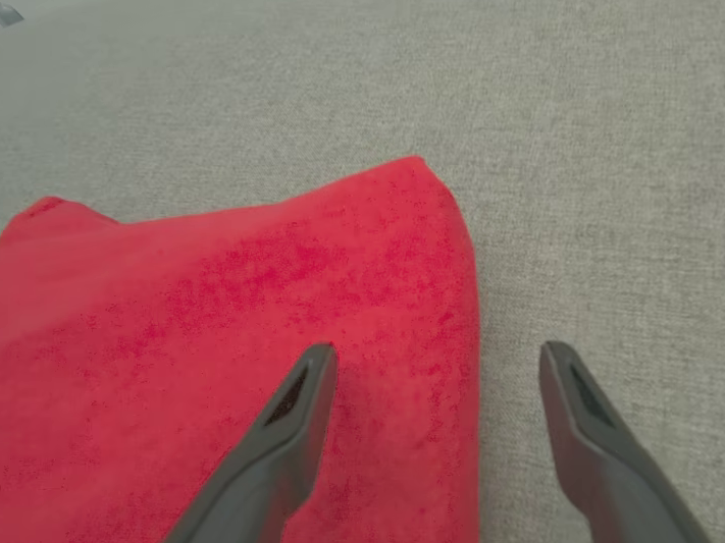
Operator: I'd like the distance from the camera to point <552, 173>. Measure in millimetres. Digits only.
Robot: 168
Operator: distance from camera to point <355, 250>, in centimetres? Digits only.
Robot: 13.0
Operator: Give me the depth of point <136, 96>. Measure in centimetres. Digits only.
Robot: 30.9
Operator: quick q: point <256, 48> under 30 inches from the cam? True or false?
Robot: true
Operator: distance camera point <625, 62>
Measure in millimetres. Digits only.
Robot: 188
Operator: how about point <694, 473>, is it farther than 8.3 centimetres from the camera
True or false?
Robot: true
